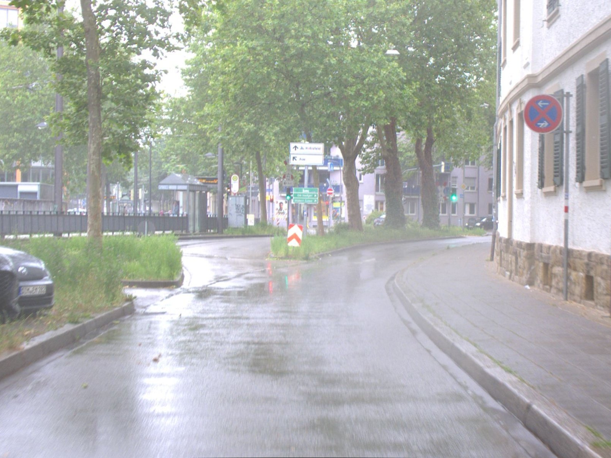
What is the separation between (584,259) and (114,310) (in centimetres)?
693

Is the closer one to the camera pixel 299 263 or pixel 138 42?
pixel 138 42

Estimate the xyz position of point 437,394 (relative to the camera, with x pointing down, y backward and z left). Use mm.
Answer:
(1298, -10349, -1045)

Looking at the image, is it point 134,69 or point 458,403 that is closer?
point 458,403

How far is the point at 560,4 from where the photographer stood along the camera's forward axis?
19363mm

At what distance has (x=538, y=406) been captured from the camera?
9139 mm

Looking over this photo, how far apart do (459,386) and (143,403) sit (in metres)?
2.89

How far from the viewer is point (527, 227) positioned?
86.1 feet

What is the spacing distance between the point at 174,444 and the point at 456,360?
17.8ft

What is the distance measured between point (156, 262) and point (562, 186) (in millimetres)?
9246

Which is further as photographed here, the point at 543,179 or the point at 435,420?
the point at 543,179

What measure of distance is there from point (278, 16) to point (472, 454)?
48.7 m

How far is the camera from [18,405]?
922 cm

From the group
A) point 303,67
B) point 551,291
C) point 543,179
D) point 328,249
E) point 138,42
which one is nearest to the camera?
point 551,291

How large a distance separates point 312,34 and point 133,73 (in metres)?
23.2

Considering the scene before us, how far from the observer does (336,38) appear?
181 feet

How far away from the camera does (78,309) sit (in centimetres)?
1665

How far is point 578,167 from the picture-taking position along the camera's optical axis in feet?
64.5

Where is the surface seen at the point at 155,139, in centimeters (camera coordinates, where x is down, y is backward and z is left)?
(-210, -3107, 357)

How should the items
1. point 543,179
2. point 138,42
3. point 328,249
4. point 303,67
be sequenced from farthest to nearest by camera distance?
point 303,67, point 328,249, point 138,42, point 543,179

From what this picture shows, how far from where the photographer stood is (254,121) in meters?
54.6

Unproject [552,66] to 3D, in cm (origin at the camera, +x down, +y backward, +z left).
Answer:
(-292, -2372, -447)

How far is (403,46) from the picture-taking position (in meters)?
56.0
